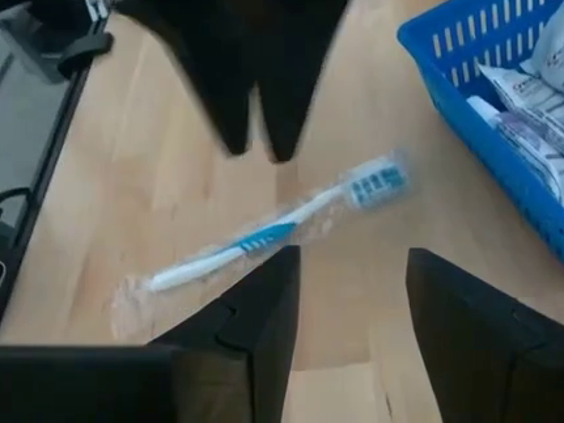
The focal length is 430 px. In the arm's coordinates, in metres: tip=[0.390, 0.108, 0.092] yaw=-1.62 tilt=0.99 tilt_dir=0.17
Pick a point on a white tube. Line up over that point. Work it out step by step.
White tube: at (548, 163)
Going straight down, the gripper lands at: (416, 352)
Gap right in the picture ≈ 0.072 m
Gap up in the picture ≈ 0.073 m
Picture right, in the arm's axes = (cos(yaw), sin(yaw)) = (cos(-1.62), sin(-1.62)) = (-0.049, -0.999)
Picture up, in the arm's axes = (-sin(yaw), cos(yaw)) = (0.999, -0.049)
Move = gap right * picture right + gap up * picture up = 0.072 * (-0.049, -0.999) + 0.073 * (0.999, -0.049) = (0.069, -0.076) m
Goal = tip + move = (0.390, 0.108) + (0.069, -0.076) = (0.459, 0.032) m
Distance to move = sqrt(0.069^2 + (-0.076)^2) = 0.103 m
Lined up before moving (within 0.02 m)? 0.103 >= 0.02, so no
